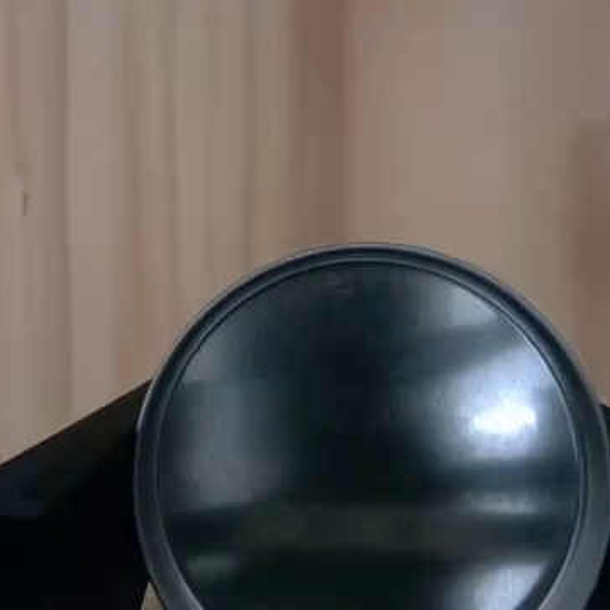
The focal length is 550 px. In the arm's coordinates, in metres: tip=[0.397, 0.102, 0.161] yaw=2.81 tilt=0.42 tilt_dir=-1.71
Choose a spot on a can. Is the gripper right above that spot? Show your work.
Can: pixel (371, 431)
Going straight down, the gripper lands at: (362, 406)
Error right in the image ≈ 0.001 m
Error up in the image ≈ -0.001 m
Image right, in the arm's axes = (cos(yaw), sin(yaw)) = (cos(2.81), sin(2.81)) = (-0.946, 0.326)
Image up, in the arm's axes = (-sin(yaw), cos(yaw)) = (-0.326, -0.946)
Move = error right * image right + error up * image up = 0.001 * (-0.946, 0.326) + (-0.001) * (-0.326, -0.946) = (-0.001, 0.001) m
New position = tip + move = (0.397, 0.102) + (-0.001, 0.001) = (0.396, 0.103) m
Distance to move = sqrt((-0.001)^2 + 0.001^2) = 0.001 m
Lined up (within 0.02 m)? 0.001 < 0.02, so yes
